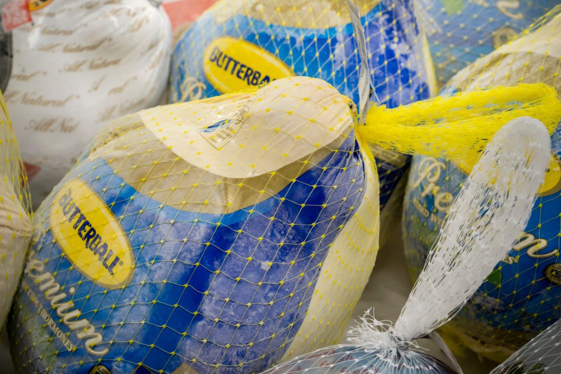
the yellow oval label located at (91,235) distance from pixel (228,20) (centimeters): 33.9
Euclidean distance pixel (483,247) to pixel (288,65) (centimeters): 33.1
sensor-to-yellow oval label located at (91,235) distance (centimeters): 68.5
pixel (483,247) camera distance (centimeters): 61.8
pixel (228,20) z-depth (centimeters): 89.0
